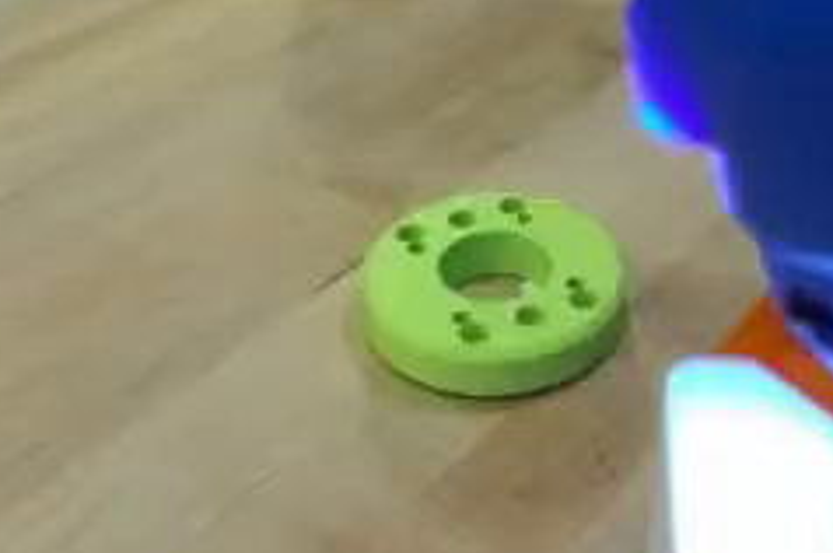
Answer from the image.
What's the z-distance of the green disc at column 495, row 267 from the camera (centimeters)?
44.7 cm.
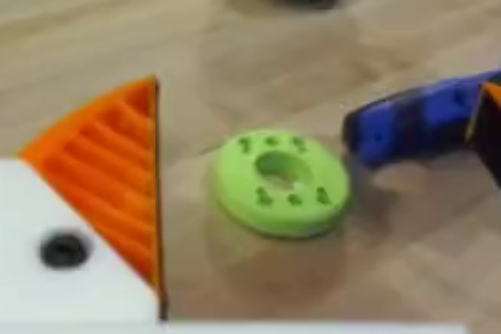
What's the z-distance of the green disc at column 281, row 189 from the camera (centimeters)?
47.5 cm.
